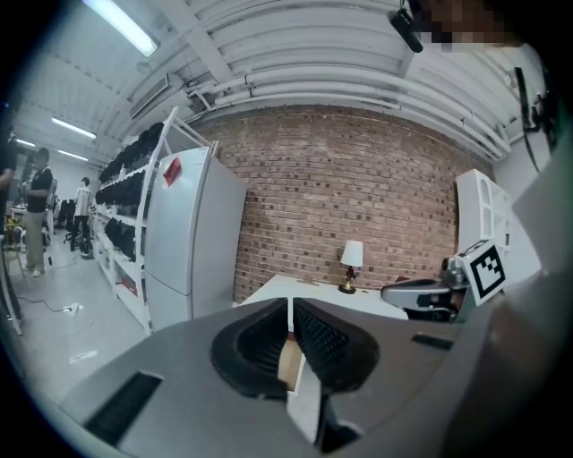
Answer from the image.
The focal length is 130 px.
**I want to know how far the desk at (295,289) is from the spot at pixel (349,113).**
1.755 meters

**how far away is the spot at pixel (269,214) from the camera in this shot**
1.183 meters

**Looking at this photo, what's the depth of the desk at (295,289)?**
0.882 meters

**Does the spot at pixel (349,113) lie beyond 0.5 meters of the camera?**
yes

